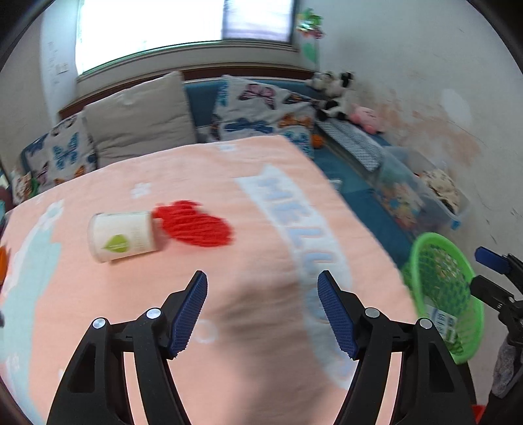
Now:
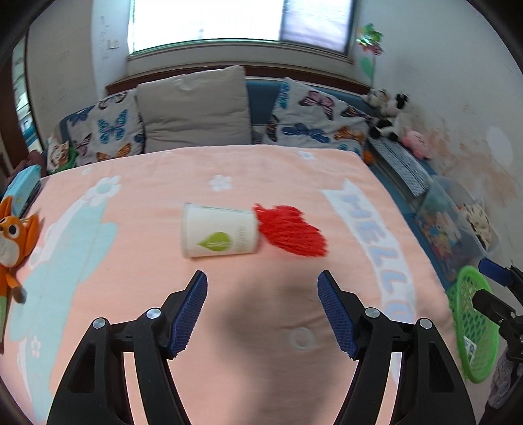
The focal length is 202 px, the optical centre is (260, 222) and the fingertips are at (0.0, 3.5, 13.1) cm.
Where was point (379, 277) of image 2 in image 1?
[298, 260]
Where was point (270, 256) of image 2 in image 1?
[175, 252]
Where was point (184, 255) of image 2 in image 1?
[97, 260]
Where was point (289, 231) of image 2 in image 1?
[180, 225]
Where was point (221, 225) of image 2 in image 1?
[119, 228]
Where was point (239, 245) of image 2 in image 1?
[137, 244]
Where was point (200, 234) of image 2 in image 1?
[103, 239]
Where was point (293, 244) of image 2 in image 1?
[188, 236]
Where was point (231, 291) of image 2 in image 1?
[144, 290]
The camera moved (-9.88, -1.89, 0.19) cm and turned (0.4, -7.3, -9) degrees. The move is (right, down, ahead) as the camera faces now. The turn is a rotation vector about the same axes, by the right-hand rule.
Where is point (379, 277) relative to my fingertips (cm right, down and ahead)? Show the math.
In image 1: (298, 260)
Lens distortion: too large to triangulate
Depth by eye: about 24.7 cm
Right of the camera: about 17.0 cm
Down from the camera: about 7.9 cm
From the fingertips = (right, down, depth) - fingertips = (17.0, 7.9, 24.7) - (0.0, 3.5, 13.1) = (17.0, 4.4, 11.6) cm
Between the fingers? no
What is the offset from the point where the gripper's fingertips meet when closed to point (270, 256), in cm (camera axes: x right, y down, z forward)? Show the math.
In image 1: (175, 252)
Lens distortion: too large to triangulate
Depth by eye: about 26.0 cm
Right of the camera = (x - centre x) * depth / focal length = (270 - 260) * 26.0 / 202 = 1.3 cm
Down from the camera = (y - centre y) * depth / focal length = (256 - 222) * 26.0 / 202 = 4.4 cm
From the fingertips = (right, down, depth) - fingertips = (1.3, 4.4, 26.0) - (0.0, 3.5, 13.1) = (1.3, 0.9, 12.9) cm
Between the fingers? no
